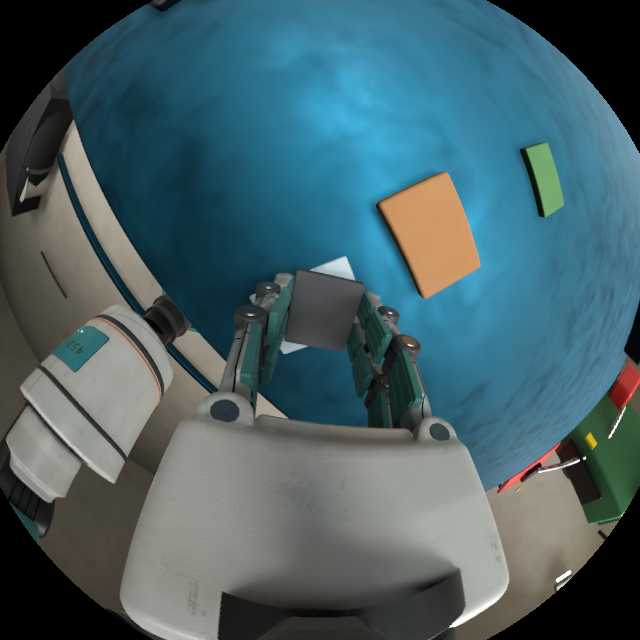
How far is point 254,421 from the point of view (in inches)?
1.94

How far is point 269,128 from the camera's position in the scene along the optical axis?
0.341 feet

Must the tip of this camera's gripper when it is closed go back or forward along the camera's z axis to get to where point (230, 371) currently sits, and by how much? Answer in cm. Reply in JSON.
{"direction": "back", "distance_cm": 8.3}

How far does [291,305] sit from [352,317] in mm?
46

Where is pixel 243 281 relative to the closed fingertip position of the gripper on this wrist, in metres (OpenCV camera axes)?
(-0.061, -0.032, 0.010)

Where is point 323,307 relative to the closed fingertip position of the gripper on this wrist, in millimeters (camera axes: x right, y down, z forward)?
(1, -12, 8)

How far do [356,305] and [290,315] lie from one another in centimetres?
4.9

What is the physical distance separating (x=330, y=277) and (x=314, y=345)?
0.06 metres

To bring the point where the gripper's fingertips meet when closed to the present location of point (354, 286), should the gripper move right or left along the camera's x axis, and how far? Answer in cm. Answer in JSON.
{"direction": "right", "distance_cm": 2.2}

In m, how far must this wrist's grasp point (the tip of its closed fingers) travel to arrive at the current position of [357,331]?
0.03

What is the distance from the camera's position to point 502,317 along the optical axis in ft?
0.56

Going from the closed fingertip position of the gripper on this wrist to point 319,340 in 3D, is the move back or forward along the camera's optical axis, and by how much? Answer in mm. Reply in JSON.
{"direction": "forward", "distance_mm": 21}

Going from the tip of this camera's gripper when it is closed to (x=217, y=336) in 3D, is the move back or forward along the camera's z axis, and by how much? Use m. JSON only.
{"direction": "forward", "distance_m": 0.034}

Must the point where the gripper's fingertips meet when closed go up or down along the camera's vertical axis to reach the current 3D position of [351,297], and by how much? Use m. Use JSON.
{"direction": "up", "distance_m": 0.019}

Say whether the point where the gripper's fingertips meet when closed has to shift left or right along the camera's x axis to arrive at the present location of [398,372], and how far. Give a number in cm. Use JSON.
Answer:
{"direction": "right", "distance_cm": 3.3}

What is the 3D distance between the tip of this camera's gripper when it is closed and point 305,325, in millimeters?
20

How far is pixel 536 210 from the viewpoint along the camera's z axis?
11.6cm

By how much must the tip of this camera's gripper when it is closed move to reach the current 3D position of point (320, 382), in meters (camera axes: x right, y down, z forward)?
(-0.001, 0.059, 0.059)

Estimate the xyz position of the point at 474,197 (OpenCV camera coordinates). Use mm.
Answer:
(122, -97, 121)

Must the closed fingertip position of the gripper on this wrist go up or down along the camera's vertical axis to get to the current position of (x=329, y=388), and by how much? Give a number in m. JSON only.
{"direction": "down", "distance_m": 0.067}
